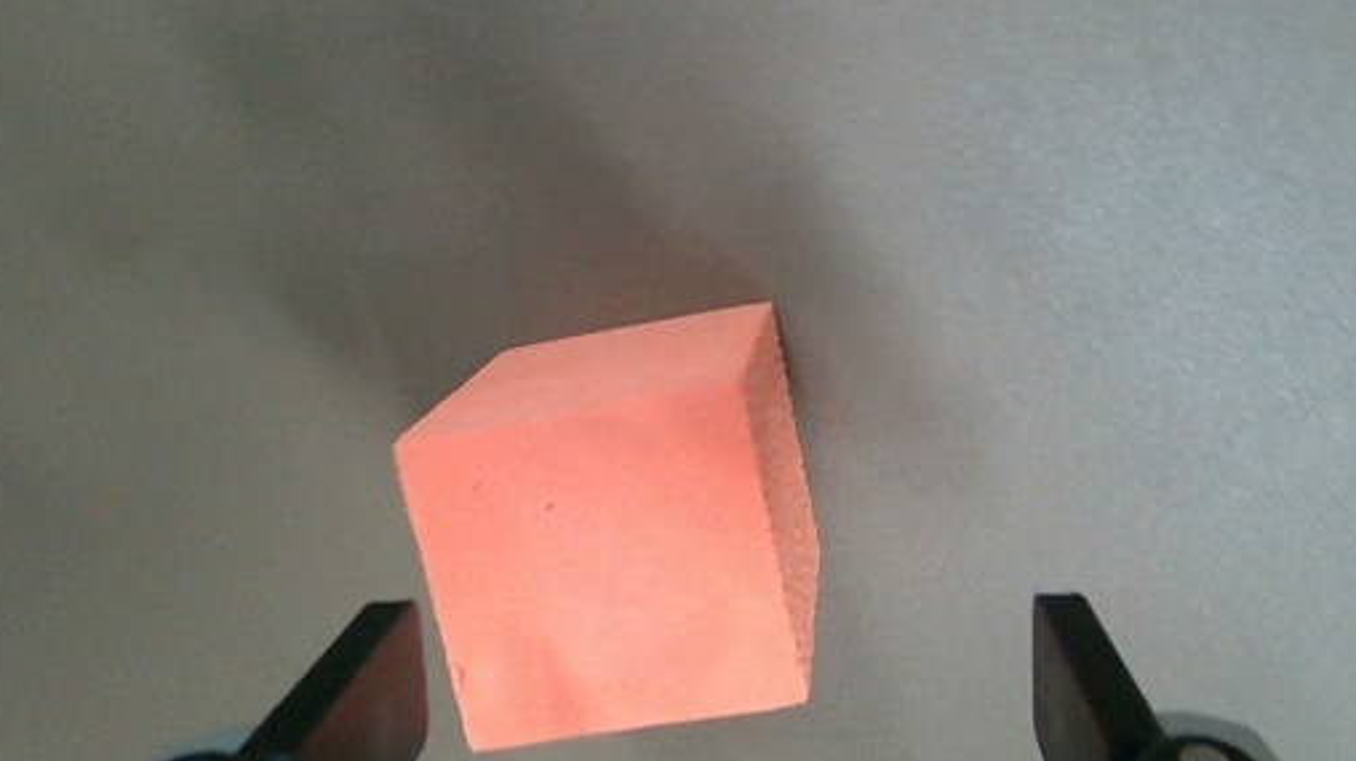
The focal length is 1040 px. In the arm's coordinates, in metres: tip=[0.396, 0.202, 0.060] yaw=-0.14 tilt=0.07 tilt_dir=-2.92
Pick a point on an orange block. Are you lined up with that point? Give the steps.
Orange block: pixel (620, 564)
Going straight down, the gripper lands at: (737, 582)
Error right in the picture ≈ -0.020 m
Error up in the picture ≈ 0.003 m
Picture right, in the arm's axes = (cos(yaw), sin(yaw)) = (cos(-0.14), sin(-0.14)) = (0.990, -0.140)
Picture up, in the arm's axes = (-sin(yaw), cos(yaw)) = (0.140, 0.990)
Move = error right × picture right + error up × picture up = -0.020 × (0.990, -0.140) + 0.003 × (0.140, 0.990) = (-0.019, 0.006) m
Target = tip + move = (0.396, 0.202) + (-0.019, 0.006) = (0.377, 0.208) m
Distance to move = √((-0.019)² + 0.006²) = 0.01992 m
Lined up (within 0.02 m)? 0.01992 < 0.02, so yes
